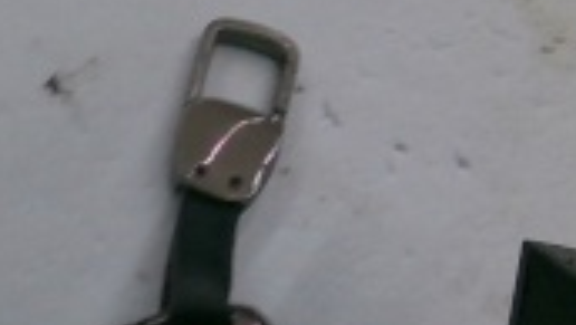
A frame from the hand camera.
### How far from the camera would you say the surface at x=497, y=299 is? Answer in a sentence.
The z-distance from the camera to the surface at x=497, y=299 is 156 mm.

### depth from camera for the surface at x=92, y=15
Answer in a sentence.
The surface at x=92, y=15 lies at roughly 156 mm from the camera.

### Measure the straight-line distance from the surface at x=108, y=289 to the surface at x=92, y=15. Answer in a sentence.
Taking depth into account, the surface at x=108, y=289 and the surface at x=92, y=15 are 61 mm apart.

